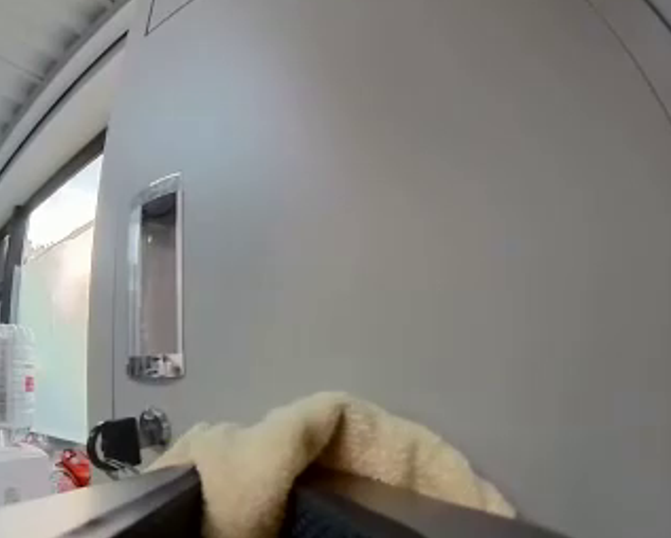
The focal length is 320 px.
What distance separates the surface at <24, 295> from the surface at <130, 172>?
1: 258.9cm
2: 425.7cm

1

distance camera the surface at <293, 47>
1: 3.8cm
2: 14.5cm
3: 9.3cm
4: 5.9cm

2

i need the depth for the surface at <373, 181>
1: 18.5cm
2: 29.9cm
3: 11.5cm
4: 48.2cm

3

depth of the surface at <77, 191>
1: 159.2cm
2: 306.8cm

1

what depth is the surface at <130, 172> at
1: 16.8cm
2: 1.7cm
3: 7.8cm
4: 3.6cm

1

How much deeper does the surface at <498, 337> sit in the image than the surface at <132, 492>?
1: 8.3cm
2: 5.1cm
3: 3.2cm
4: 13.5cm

3

